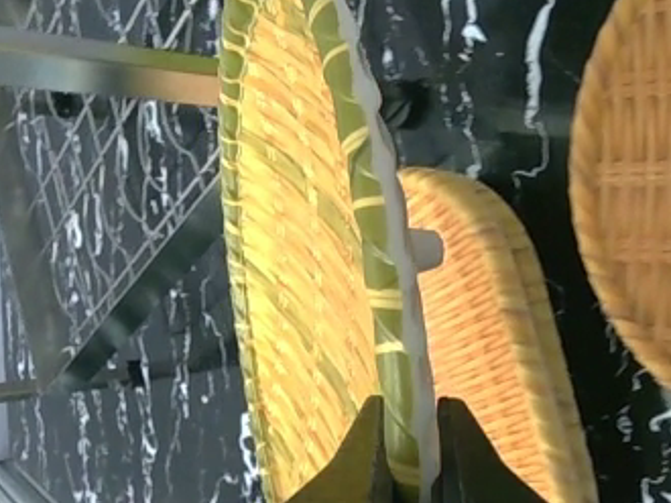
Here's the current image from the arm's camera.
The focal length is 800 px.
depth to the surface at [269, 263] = 24.4cm
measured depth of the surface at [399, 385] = 11.2cm
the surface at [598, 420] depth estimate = 30.5cm
